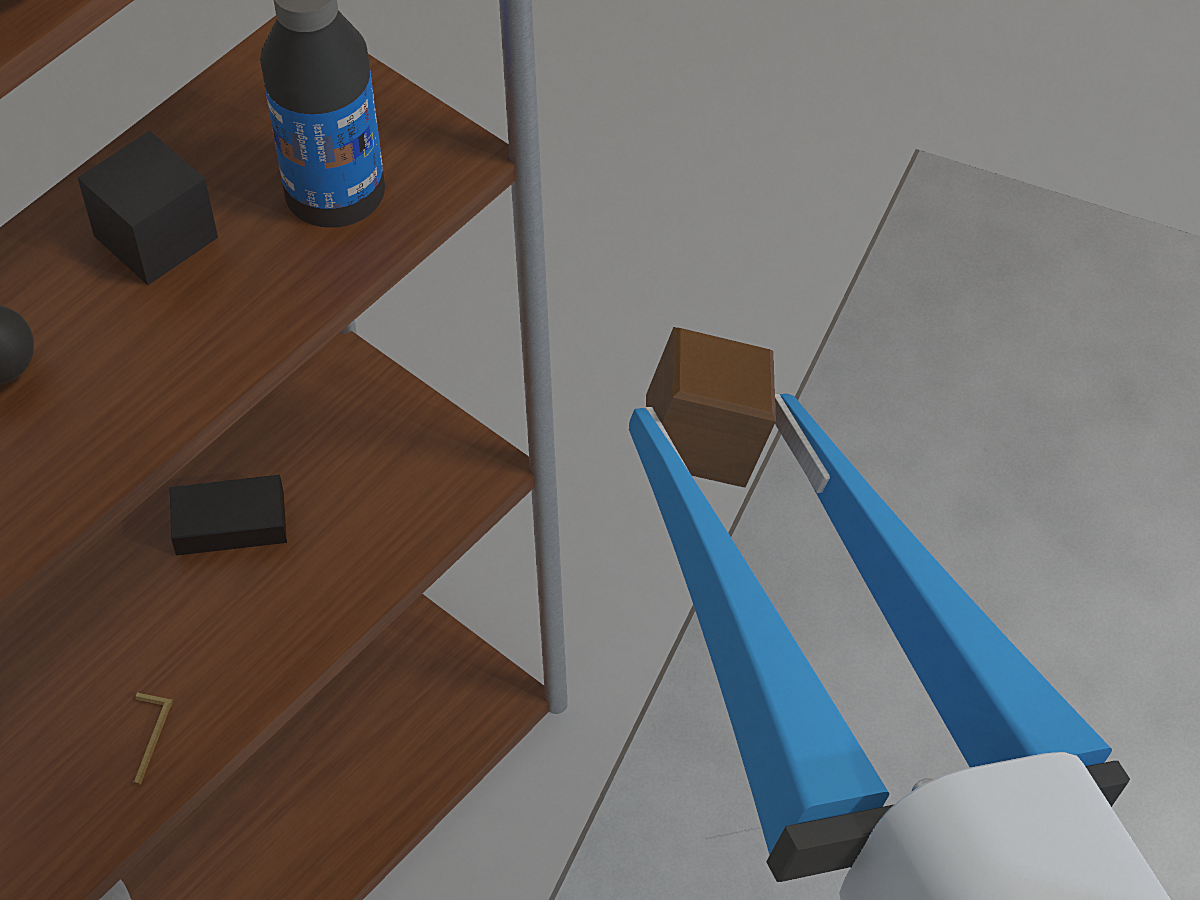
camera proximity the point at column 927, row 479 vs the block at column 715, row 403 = block at column 715, row 403
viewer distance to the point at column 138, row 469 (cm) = 117.5
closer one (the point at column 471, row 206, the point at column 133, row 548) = point at column 471, row 206
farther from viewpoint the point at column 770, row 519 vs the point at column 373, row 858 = point at column 373, row 858
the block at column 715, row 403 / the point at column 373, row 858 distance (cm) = 117.6
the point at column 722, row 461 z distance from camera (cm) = 57.5
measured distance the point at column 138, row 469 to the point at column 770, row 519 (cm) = 49.6
